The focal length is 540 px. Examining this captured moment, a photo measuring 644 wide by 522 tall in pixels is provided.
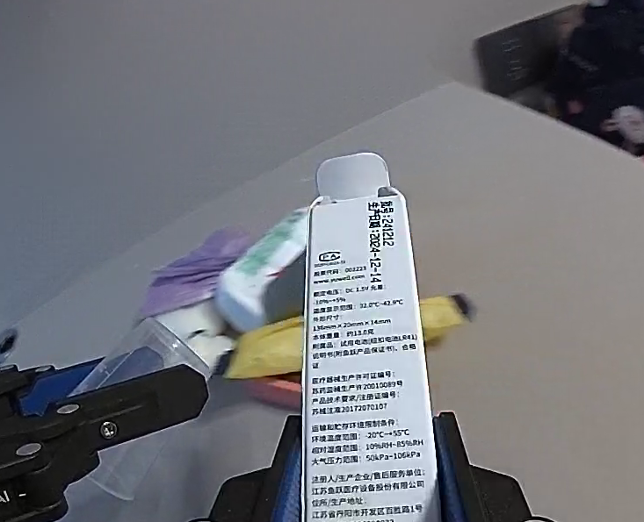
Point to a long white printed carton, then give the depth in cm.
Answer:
(372, 499), 9.6 cm

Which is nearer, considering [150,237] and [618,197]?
[618,197]

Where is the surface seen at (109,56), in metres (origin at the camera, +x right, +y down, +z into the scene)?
(-0.203, -0.194, 0.456)

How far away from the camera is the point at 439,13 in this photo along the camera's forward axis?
550 mm

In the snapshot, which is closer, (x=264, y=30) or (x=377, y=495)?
(x=377, y=495)

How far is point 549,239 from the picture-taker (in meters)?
0.344

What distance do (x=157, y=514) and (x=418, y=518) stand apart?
25.0cm

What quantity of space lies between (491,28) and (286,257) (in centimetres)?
41.3

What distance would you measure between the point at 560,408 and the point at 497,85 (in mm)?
476

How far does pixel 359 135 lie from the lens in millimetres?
564

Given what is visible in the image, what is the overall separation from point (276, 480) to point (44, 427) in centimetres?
7.4

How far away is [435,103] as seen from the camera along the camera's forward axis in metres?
0.565

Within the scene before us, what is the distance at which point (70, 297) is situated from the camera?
0.531 m

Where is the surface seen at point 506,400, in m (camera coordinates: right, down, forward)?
(0.096, 0.073, 0.265)

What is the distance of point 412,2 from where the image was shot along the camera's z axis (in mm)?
534

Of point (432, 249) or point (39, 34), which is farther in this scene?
point (39, 34)

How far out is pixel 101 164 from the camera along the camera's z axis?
505 mm

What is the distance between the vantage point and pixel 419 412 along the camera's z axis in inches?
4.22
